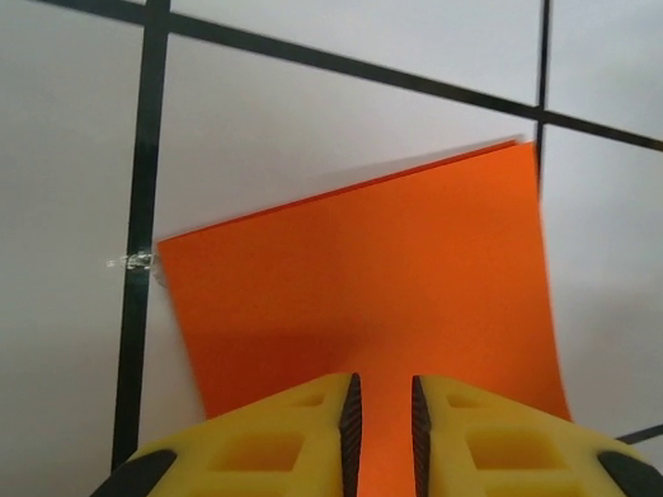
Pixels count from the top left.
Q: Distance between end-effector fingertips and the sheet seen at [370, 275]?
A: 28 mm
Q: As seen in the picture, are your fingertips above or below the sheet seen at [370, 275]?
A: below
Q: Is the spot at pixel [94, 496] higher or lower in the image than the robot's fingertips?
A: lower
